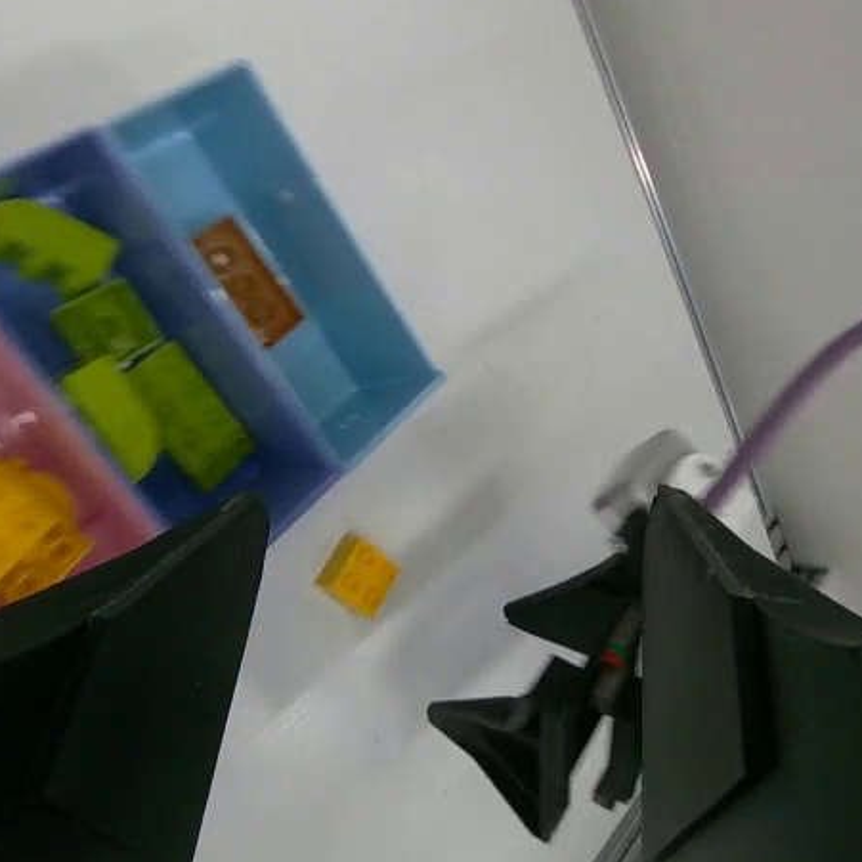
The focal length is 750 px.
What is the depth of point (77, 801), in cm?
7.6
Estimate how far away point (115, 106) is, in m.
0.349
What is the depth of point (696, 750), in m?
0.090
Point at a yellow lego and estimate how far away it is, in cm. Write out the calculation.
Pixel: (360, 576)
Edge pixels: (331, 558), (387, 592)
Span in pixels = sqrt((387 - 331)^2 + (592 - 558)^2) = 66 px
Real span: about 3.5 cm
Depth = focal length * real span / span in pixels = 750 * 3.5 / 66 = 39.8 cm
